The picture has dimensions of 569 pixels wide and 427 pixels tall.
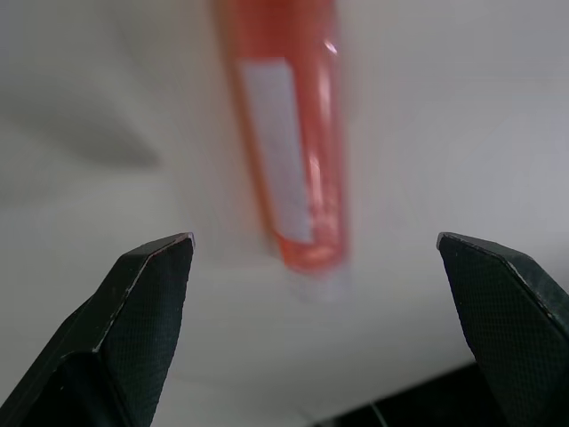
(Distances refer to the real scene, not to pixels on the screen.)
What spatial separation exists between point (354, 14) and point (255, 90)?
0.123 feet

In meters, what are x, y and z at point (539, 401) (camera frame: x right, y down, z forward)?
(0.046, 0.034, 0.063)

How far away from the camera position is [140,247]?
0.083 metres

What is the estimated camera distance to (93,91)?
101mm

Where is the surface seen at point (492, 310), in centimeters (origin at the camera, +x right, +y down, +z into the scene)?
(4.6, 2.1, 7.6)

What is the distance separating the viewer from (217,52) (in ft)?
0.332

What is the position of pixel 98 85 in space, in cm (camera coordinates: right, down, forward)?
(-5.4, -3.8, 10.0)

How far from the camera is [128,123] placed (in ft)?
0.354

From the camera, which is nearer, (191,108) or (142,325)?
(142,325)

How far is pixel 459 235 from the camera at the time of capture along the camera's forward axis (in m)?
0.097

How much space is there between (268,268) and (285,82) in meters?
0.079

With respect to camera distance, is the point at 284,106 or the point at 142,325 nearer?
the point at 142,325

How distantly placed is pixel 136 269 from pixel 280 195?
66 mm

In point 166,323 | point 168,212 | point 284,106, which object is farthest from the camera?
point 168,212

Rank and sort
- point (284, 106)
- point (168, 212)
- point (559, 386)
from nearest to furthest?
point (559, 386)
point (284, 106)
point (168, 212)

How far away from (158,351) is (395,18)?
0.116m

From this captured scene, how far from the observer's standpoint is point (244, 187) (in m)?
0.129

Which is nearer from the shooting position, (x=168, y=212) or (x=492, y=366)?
(x=492, y=366)

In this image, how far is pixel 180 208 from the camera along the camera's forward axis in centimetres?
12.8

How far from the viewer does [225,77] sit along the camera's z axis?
0.347 ft

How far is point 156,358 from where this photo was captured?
74 mm

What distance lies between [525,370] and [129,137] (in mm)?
119
